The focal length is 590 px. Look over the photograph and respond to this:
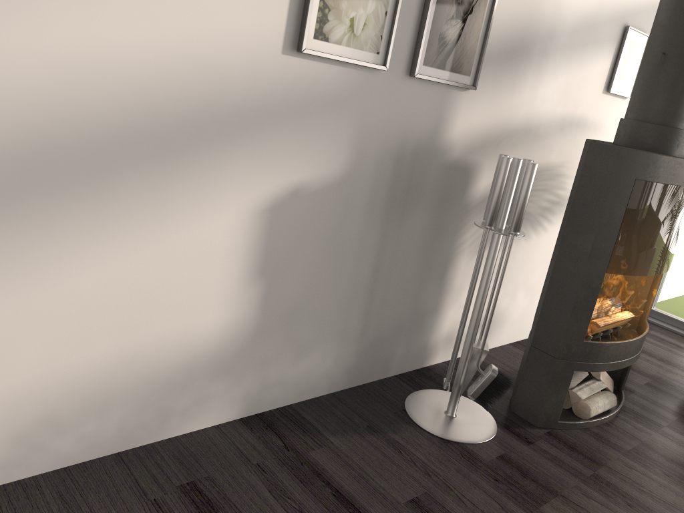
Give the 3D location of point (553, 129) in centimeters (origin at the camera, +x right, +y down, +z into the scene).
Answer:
(108, -53, 303)

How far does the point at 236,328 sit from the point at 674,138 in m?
1.91

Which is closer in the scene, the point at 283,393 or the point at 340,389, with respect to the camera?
the point at 283,393

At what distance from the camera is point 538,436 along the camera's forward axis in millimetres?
2512

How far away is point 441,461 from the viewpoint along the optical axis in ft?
7.25

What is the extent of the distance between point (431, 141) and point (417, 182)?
176 millimetres

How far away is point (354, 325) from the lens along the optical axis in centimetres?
250

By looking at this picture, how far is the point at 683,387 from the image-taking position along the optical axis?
3302 mm

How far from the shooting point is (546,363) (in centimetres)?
254

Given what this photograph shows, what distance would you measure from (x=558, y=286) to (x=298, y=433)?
4.00 feet

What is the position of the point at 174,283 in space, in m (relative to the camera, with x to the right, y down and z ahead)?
(-0.53, 0.16, 1.87)

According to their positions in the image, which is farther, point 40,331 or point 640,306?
point 640,306

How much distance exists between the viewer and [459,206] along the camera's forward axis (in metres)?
2.71

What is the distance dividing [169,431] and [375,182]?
3.84 feet

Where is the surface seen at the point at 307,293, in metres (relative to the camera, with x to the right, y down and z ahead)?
(-0.13, 0.23, 2.26)

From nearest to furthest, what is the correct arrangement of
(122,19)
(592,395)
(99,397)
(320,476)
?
(122,19)
(99,397)
(320,476)
(592,395)

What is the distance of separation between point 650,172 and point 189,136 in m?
1.75

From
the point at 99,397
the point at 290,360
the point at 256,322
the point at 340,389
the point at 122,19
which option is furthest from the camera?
the point at 340,389

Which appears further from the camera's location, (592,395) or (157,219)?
(592,395)

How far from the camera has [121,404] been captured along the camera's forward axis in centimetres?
188

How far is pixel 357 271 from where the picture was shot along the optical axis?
2.40 metres

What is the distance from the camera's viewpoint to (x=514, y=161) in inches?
88.6

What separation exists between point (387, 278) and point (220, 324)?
31.5 inches
